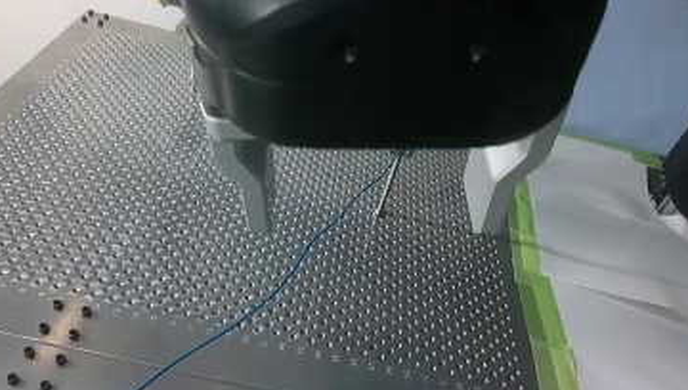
- Give the 3D distance separating the spot at (583, 333) and the spot at (161, 318).
(A) 52.0 cm
(B) 32.0 cm
- (A) 52.0 cm
- Now find how far the spot at (679, 138) is from the spot at (8, 29).
(A) 566.5 cm
(B) 381.6 cm
(C) 173.2 cm
(D) 257.1 cm
- (C) 173.2 cm
- what depth is the spot at (679, 138) at
(A) 189.3 cm
(B) 72.8 cm
(C) 117.4 cm
- (C) 117.4 cm
- Which is more close to camera, the spot at (56, 115) or the spot at (8, 29)?
(A) the spot at (56, 115)
(B) the spot at (8, 29)
- (A) the spot at (56, 115)
- Camera-to-spot at (117, 138) range?
(A) 141.1 cm
(B) 83.1 cm
(C) 239.7 cm
- (B) 83.1 cm
- How far from the camera would you say the spot at (161, 318) is?
(A) 100.0 cm
(B) 61.6 cm
- (B) 61.6 cm
